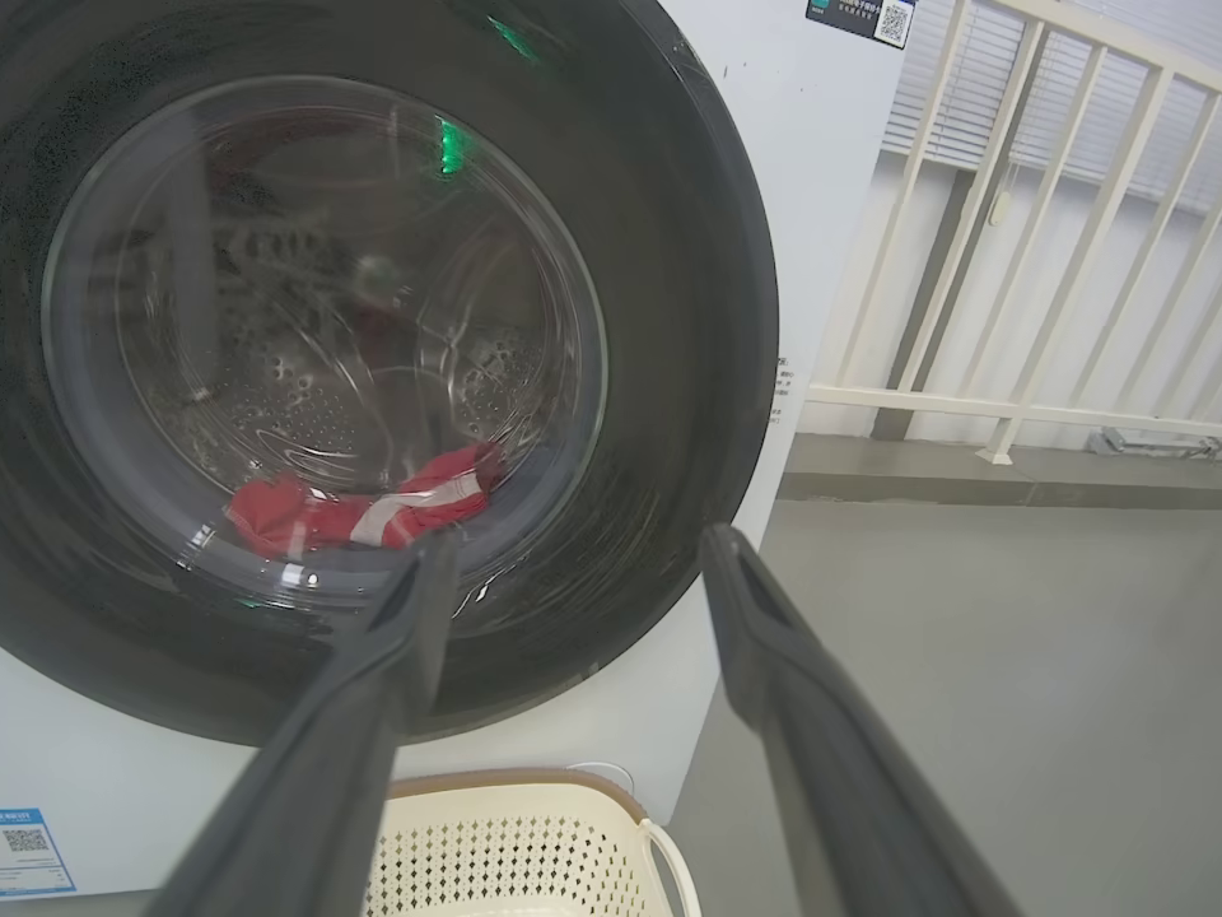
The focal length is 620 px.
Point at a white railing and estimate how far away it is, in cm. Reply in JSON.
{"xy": [1208, 403], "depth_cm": 191.4}
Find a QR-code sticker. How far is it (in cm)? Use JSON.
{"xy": [891, 33], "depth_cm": 33.6}
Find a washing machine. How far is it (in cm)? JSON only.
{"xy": [269, 284], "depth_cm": 38.9}
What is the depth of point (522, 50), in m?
0.272
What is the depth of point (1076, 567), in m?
1.398
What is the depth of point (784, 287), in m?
0.391
